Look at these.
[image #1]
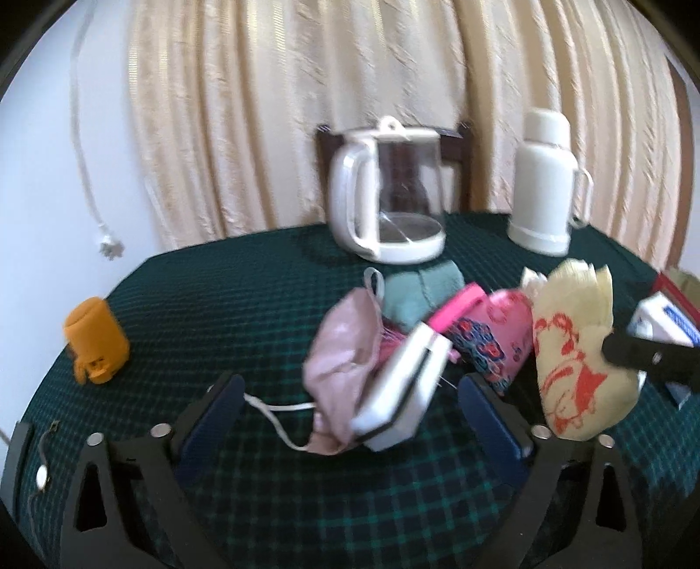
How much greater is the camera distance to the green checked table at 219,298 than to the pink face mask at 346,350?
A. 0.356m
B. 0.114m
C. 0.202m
B.
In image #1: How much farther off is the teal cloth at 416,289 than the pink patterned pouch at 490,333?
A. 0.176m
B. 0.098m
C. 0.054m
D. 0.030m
C.
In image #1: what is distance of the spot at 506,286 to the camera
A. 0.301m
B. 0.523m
A.
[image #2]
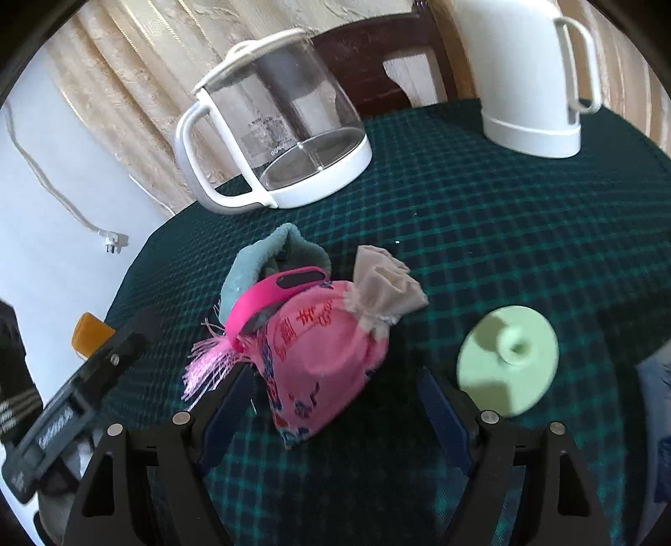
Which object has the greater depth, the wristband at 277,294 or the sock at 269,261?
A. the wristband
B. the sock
B.
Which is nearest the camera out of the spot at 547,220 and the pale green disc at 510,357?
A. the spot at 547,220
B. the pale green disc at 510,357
B.
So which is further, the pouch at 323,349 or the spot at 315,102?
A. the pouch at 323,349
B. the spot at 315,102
B.
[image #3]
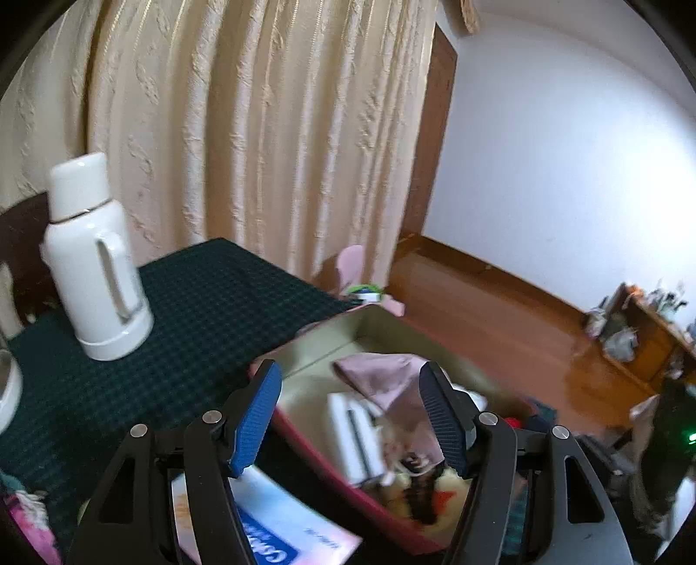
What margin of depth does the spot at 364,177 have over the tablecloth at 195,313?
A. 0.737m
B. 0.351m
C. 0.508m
A.
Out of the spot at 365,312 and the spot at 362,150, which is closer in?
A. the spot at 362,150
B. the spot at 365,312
B.
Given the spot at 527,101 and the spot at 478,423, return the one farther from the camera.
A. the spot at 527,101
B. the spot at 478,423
A.
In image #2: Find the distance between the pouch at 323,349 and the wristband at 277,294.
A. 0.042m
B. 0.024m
A.
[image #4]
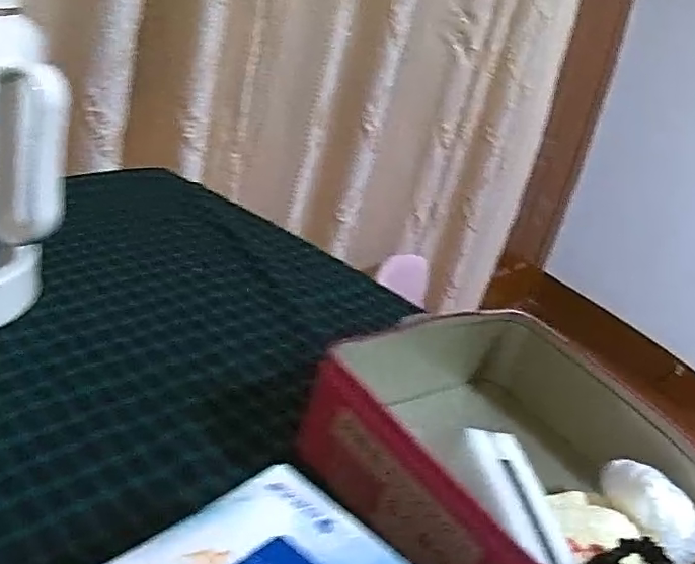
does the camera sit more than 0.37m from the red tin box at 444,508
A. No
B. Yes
A.
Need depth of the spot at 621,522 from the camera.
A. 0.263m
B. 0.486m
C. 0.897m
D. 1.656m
A.
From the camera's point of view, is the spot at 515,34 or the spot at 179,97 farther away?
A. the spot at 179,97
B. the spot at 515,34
B.
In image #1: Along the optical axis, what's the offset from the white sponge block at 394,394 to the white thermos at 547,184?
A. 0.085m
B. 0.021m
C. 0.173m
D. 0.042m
C.
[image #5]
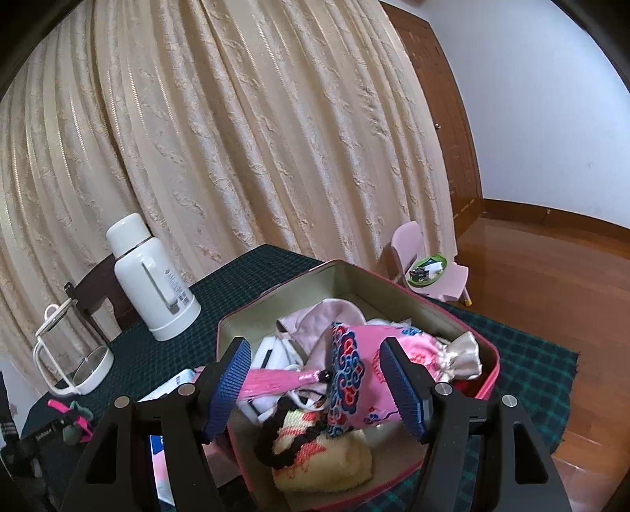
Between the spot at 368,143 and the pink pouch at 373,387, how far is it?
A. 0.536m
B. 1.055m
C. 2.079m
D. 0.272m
B.
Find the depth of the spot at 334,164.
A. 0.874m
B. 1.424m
A.
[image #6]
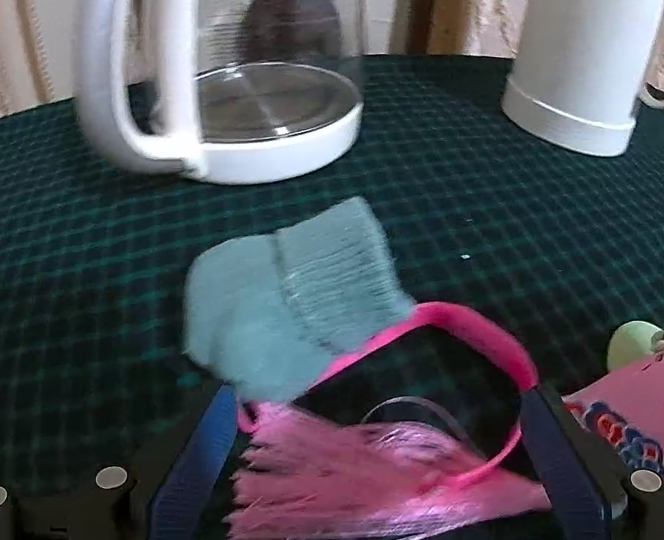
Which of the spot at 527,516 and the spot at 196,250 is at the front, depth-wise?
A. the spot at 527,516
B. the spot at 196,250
A.
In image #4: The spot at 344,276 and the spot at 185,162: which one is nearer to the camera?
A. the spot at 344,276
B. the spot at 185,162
A.
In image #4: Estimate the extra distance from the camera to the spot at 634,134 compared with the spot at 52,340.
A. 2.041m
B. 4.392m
A.
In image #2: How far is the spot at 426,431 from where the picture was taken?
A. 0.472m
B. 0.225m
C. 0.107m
C.
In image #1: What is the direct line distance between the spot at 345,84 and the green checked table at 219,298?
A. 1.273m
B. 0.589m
B.
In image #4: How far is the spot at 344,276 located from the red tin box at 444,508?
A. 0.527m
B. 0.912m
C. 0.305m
C.
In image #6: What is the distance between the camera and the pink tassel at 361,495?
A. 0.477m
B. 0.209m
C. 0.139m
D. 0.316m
C.
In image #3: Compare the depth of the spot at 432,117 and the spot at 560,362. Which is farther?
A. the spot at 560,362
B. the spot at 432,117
B.
